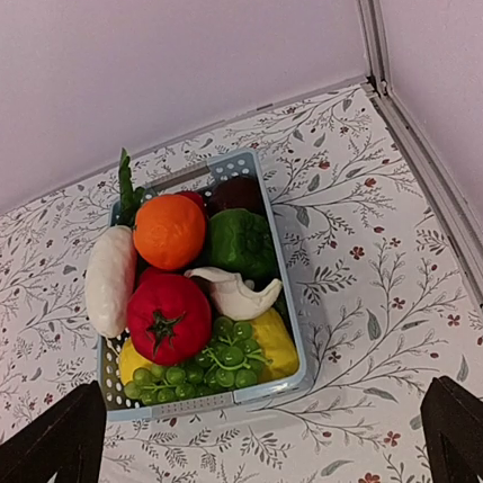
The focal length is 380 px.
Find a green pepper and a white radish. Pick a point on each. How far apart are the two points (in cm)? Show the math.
Green pepper: at (240, 246), depth ≈ 36.3 cm
White radish: at (113, 258), depth ≈ 37.2 cm
Offset in the image plane ≈ 13.2 cm
Depth offset = 37.2 − 36.3 = 0.9 cm
Straight-line distance = √(offset in the image plane² + depth offset²) = √(13.2² + 0.9²) = 13.2 cm
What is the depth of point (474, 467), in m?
0.064
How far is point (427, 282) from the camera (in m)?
0.380
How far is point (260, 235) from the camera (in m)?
0.387
